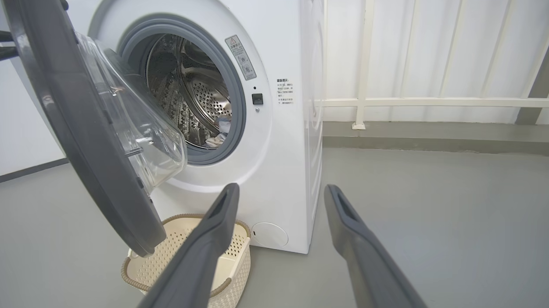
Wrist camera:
The z-distance from the camera to the point at column 66, row 56 is 18.5 centimeters.
Checking the point at column 88, row 290 against the point at column 456, row 296, the farther from the camera turns out to be the point at column 88, row 290.
In camera coordinates, the point at column 444, row 102 has a depth of 106.3 centimeters.
The point at column 456, row 296 and the point at column 305, row 267 sit about 34.6 centimeters from each other.
The scene depth at the point at column 162, row 70 is 63.1 centimeters.
The scene depth at the point at column 305, row 267 is 57.1 centimeters.
The picture puts the point at column 501, row 129 at a depth of 106.4 centimeters.
